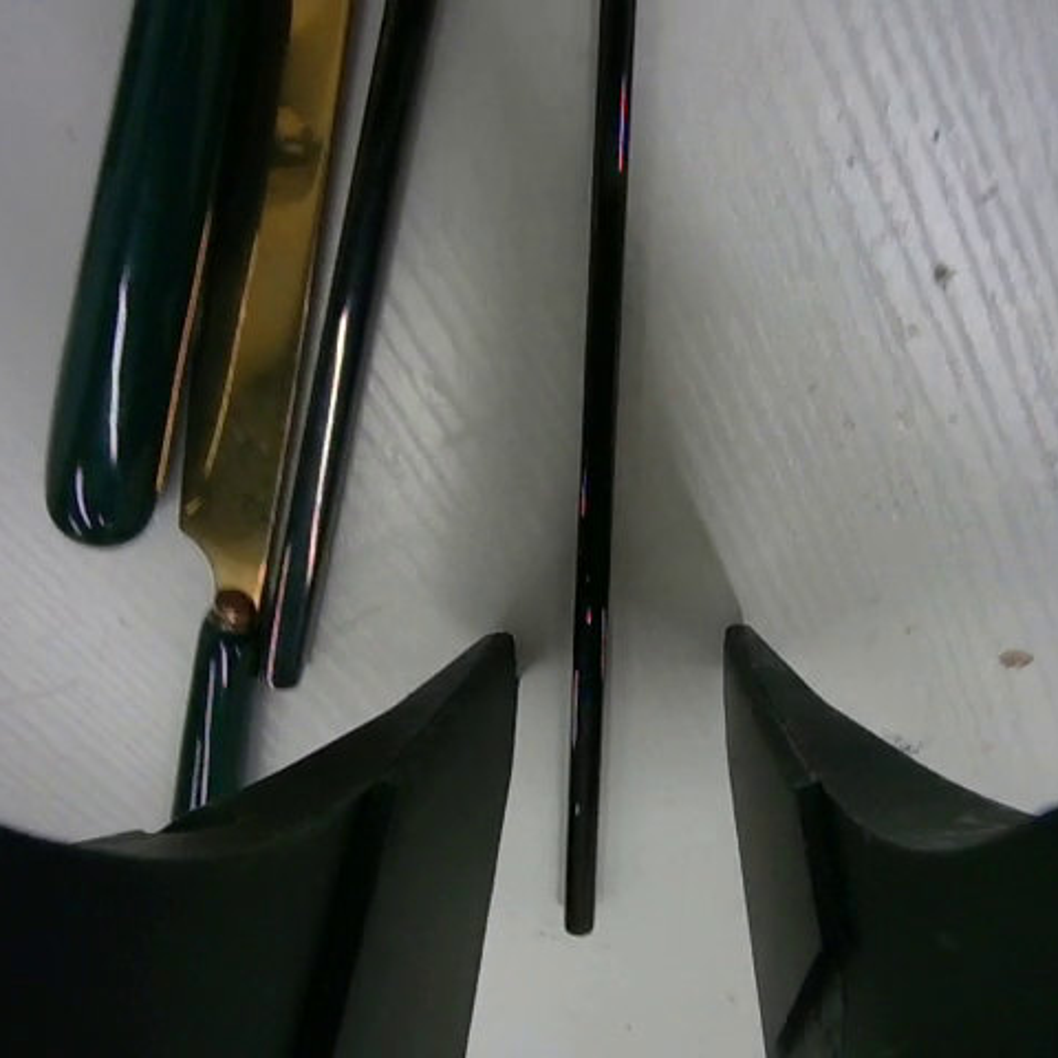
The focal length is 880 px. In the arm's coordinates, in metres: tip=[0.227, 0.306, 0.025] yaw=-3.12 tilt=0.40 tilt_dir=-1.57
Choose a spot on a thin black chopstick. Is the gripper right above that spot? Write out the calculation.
Thin black chopstick: at (594, 633)
Going straight down, the gripper lands at: (619, 647)
Gap right in the picture ≈ -0.004 m
Gap up in the picture ≈ 0.004 m
Picture right, in the arm's axes = (cos(yaw), sin(yaw)) = (cos(-3.12), sin(-3.12)) = (-1.000, -0.022)
Picture up, in the arm's axes = (-sin(yaw), cos(yaw)) = (0.022, -1.000)
Move = gap right * picture right + gap up * picture up = -0.004 * (-1.000, -0.022) + 0.004 * (0.022, -1.000) = (0.004, -0.004) m
New position = tip + move = (0.227, 0.306) + (0.004, -0.004) = (0.231, 0.302) m
Distance to move = sqrt(0.004^2 + (-0.004)^2) = 0.006 m
Lined up (within 0.02 m)? 0.006 < 0.02, so yes
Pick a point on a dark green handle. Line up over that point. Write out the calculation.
Dark green handle: at (139, 270)
Going straight down, the gripper lands at: (619, 647)
Gap right in the picture ≈ -0.060 m
Gap up in the picture ≈ 0.065 m
Picture right, in the arm's axes = (cos(yaw), sin(yaw)) = (cos(-3.12), sin(-3.12)) = (-1.000, -0.022)
Picture up, in the arm's axes = (-sin(yaw), cos(yaw)) = (0.022, -1.000)
Move = gap right * picture right + gap up * picture up = -0.060 * (-1.000, -0.022) + 0.065 * (0.022, -1.000) = (0.061, -0.064) m
New position = tip + move = (0.227, 0.306) + (0.061, -0.064) = (0.288, 0.242) m
Distance to move = sqrt(0.061^2 + (-0.064)^2) = 0.088 m
Lined up before the move (within 0.02 m)? 0.088 >= 0.02, so no
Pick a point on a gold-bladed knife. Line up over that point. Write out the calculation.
Gold-bladed knife: at (265, 225)
Going straight down, the gripper lands at: (619, 647)
Gap right in the picture ≈ -0.043 m
Gap up in the picture ≈ 0.070 m
Picture right, in the arm's axes = (cos(yaw), sin(yaw)) = (cos(-3.12), sin(-3.12)) = (-1.000, -0.022)
Picture up, in the arm's axes = (-sin(yaw), cos(yaw)) = (0.022, -1.000)
Move = gap right * picture right + gap up * picture up = -0.043 * (-1.000, -0.022) + 0.070 * (0.022, -1.000) = (0.045, -0.069) m
New position = tip + move = (0.227, 0.306) + (0.045, -0.069) = (0.272, 0.237) m
Distance to move = sqrt(0.045^2 + (-0.069)^2) = 0.082 m
Lined up before the move (within 0.02 m)? 0.082 >= 0.02, so no
